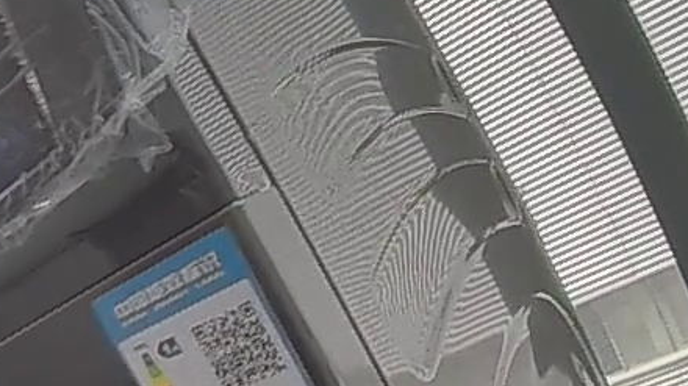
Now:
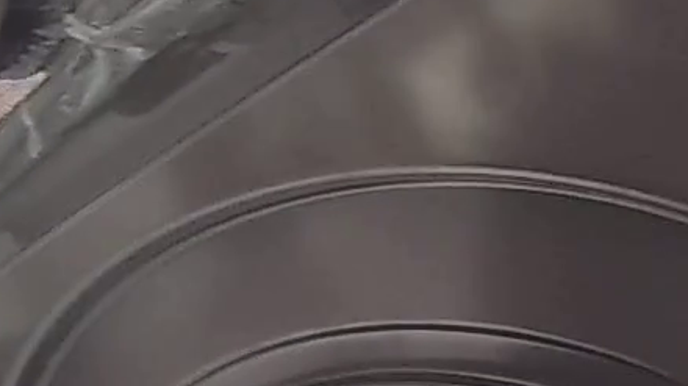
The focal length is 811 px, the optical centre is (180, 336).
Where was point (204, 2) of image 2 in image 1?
out of view
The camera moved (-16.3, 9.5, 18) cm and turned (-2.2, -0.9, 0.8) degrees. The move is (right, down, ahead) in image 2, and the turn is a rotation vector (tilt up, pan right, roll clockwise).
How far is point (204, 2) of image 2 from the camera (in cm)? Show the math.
Same point in image 1: out of view, so can't triangulate
Depth ≈ 21.1 cm
